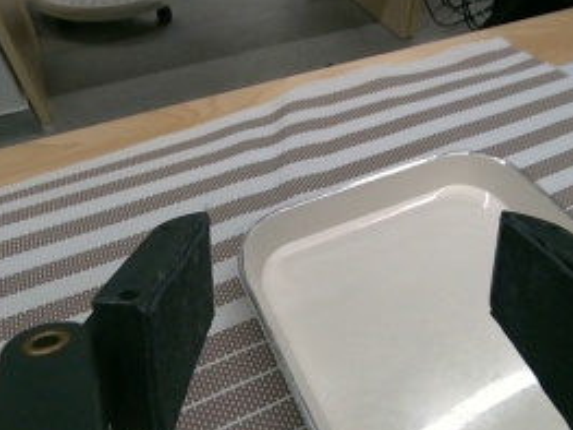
**Question:** Estimate the camera's range to the point at x=399, y=57. I need it in inches. A rough figure will do. Reply in plain English.
**Answer:** Roughly 15in from the viewpoint.

**Question:** Going by depth from the camera, is the point at x=273, y=171 the nearer one relative to the point at x=3, y=271? (yes/no)
**Answer:** no

**Question:** Between the striped placemat @ x=57, y=252 and the white square plate @ x=406, y=306, how far is it? I need it in inches. A rough figure will do. Reply in plain English.
**Answer:** Straight line: 7in.

**Question:** the depth at the striped placemat @ x=57, y=252? I need it in inches. A rough figure will do. Reply in plain English.
**Answer:** The camera is 9in from the striped placemat @ x=57, y=252.

